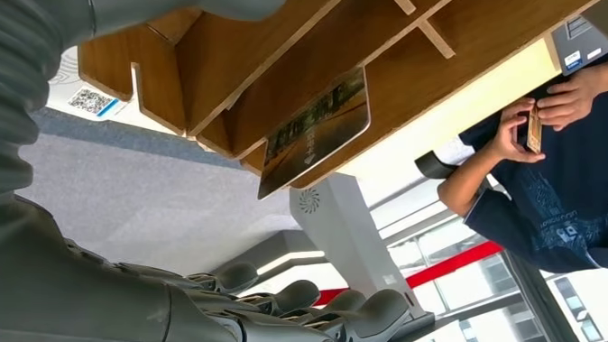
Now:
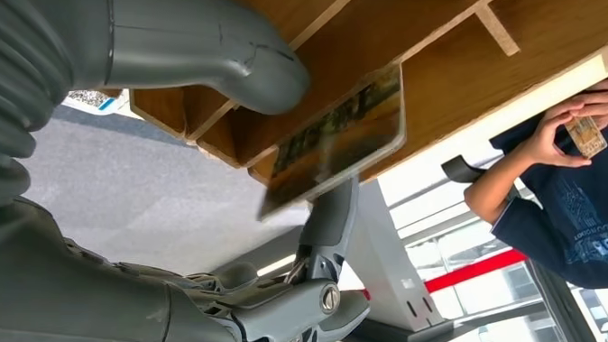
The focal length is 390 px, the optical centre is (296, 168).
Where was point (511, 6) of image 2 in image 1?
[447, 21]
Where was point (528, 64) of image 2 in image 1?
[462, 65]
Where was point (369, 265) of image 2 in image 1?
[351, 264]
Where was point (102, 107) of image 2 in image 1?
[100, 114]
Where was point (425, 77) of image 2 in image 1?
[384, 79]
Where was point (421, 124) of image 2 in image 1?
[384, 114]
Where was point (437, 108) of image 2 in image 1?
[396, 102]
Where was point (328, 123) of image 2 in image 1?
[309, 116]
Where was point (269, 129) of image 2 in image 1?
[257, 126]
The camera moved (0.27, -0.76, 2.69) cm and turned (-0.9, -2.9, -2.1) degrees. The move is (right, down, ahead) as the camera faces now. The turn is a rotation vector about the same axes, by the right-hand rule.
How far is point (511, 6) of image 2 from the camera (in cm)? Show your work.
Same point in image 1: (447, 21)
Lens distortion: small
Corrected for the turn = (447, 21) rotated by (0.9, 2.9, 2.1) degrees = (477, 17)
Parallax in x = 477 - 511 = -34 px
Pixels from centre = 477 - 296 = 181 px
Depth = (focal length * move right - pixels from centre * move ahead) / parallax = (390 * 0.27 - 181 * 2.69) / (-34) = (105.3 - 486.89) / (-34) = -381.59 / (-34) = 11.2 cm
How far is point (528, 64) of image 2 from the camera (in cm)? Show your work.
Same point in image 1: (462, 65)
Lens distortion: small
Corrected for the turn = (462, 65) rotated by (0.9, 2.9, 2.1) degrees = (491, 63)
Parallax in x = 491 - 528 = -37 px
Pixels from centre = 491 - 296 = 195 px
Depth = (focal length * move right - pixels from centre * move ahead) / parallax = (390 * 0.27 - 195 * 2.69) / (-37) = (105.3 - 524.55) / (-37) = -419.25 / (-37) = 11.3 cm
